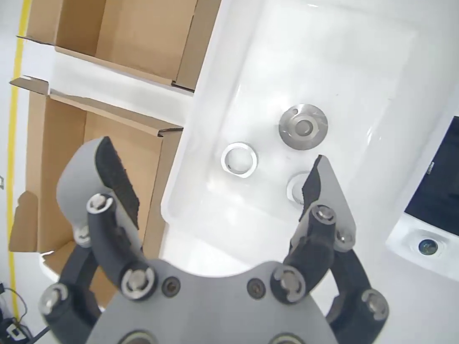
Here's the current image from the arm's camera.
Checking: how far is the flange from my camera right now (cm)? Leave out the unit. 22.9
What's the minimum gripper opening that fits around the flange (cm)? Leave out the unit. 5.6
